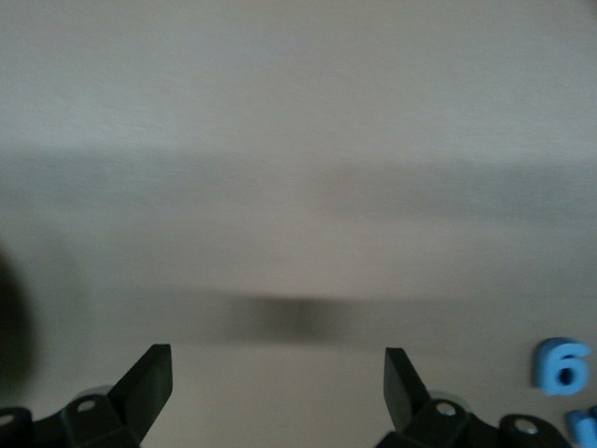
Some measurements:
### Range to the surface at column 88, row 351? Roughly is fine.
22 centimeters.

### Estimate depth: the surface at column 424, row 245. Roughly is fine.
20 centimeters.

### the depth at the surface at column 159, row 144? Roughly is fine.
20 centimeters.

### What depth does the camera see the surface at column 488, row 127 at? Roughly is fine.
19 centimeters.

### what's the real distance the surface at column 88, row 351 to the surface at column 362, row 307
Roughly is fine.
17 centimeters.

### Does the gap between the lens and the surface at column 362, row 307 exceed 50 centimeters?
No.

